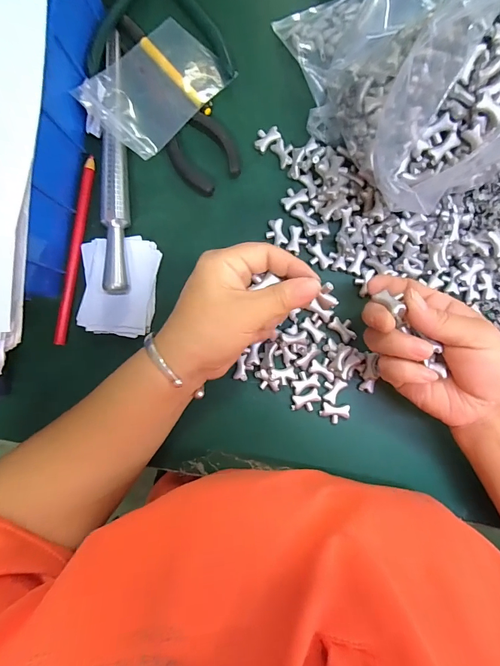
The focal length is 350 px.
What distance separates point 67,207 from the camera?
0.30m

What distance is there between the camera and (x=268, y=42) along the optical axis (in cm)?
32.1

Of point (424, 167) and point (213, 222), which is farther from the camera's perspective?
point (213, 222)

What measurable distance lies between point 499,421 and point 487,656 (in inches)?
5.32

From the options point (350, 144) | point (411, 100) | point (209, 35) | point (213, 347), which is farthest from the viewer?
point (209, 35)

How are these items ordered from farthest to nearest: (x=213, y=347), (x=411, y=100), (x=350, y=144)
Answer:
(x=350, y=144) → (x=411, y=100) → (x=213, y=347)

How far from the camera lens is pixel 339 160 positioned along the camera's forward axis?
292mm

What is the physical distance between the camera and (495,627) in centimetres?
16.4

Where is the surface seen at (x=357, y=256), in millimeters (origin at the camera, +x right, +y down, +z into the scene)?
(94, -67, 306)

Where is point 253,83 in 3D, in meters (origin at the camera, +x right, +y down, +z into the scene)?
(0.003, -0.227, 0.320)

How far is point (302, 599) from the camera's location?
159 mm

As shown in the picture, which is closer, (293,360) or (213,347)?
(213,347)

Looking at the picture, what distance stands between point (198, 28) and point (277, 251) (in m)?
0.24

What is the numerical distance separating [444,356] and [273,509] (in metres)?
0.15

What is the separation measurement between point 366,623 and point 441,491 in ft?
0.60

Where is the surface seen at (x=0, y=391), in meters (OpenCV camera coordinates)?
(-0.217, 0.051, 0.305)

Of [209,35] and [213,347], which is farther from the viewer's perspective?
[209,35]

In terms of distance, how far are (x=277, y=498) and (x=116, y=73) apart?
1.212 ft

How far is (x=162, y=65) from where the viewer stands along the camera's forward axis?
12.26 inches

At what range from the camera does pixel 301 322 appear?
30.7cm

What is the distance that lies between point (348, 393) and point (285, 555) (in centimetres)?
15.7

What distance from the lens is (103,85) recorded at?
0.30 m

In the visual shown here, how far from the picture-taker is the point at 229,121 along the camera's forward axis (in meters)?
0.31
